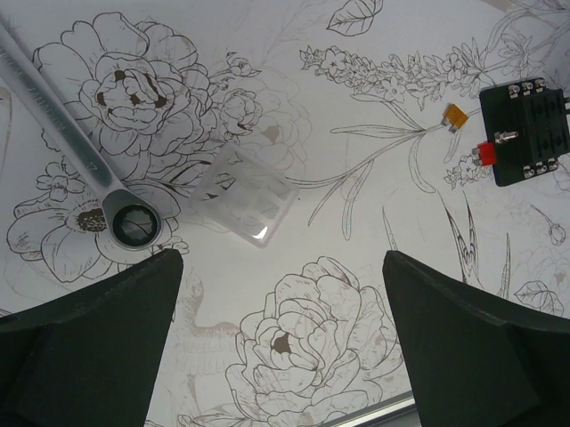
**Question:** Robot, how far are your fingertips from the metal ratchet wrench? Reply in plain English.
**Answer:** Something like 121 mm.

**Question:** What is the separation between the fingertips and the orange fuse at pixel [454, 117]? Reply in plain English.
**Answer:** Looks like 226 mm.

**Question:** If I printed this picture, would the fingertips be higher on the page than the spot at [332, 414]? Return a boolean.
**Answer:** True.

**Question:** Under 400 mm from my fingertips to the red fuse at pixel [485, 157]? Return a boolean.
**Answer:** true

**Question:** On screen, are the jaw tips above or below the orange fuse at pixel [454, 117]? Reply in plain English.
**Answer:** The jaw tips appear below the orange fuse at pixel [454, 117] in the shot.

